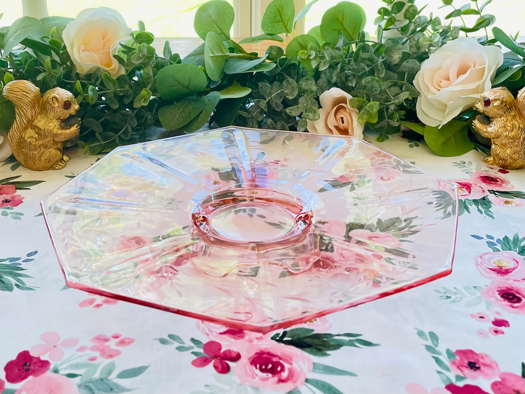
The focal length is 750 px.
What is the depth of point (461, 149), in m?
0.73
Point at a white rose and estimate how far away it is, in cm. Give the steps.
Position in the image: (455, 79)
Edges: (418, 116), (490, 45)
Size in the image = sqrt((490 - 418)**2 + (116 - 45)**2) = 101 px
True size ~ 9.6 cm
Distance from the camera = focal length * true size / size in the image = 750 * 9.6 / 101 = 71.3 cm
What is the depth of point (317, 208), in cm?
51.7
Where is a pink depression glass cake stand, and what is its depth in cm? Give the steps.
Position in the image: (252, 225)
Edges: (48, 225), (454, 225)
Size in the image = 454 - 48 = 406 px
True size ~ 26.2 cm
Distance from the camera = focal length * true size / size in the image = 750 * 26.2 / 406 = 48.4 cm
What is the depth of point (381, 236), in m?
0.47
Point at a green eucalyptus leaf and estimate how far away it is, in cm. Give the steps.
Position in the image: (180, 80)
Edges: (156, 84), (205, 76)
Size in the image = sqrt((205 - 156)**2 + (84 - 76)**2) = 50 px
True size ~ 4.6 cm
Distance from the camera = focal length * true size / size in the image = 750 * 4.6 / 50 = 69.0 cm
